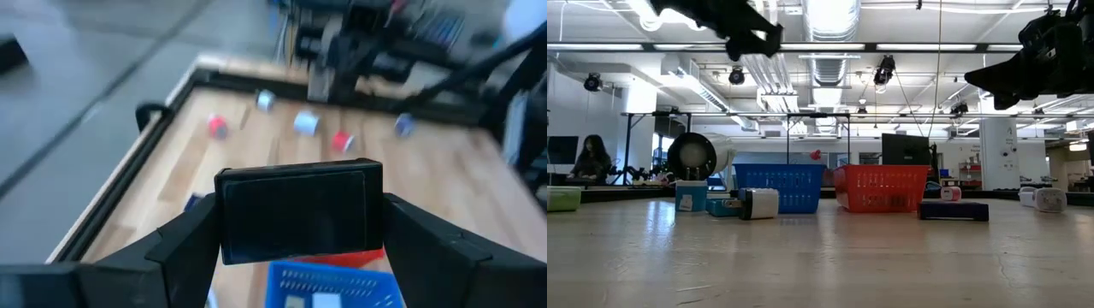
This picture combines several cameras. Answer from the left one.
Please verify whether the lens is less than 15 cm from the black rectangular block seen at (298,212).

yes

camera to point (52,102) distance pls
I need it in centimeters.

189.3 cm

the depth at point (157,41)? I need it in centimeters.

267.9 cm

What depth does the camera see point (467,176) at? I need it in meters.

0.554 m

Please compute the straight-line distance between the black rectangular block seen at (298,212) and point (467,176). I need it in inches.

23.5 in

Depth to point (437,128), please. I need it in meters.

0.667 m

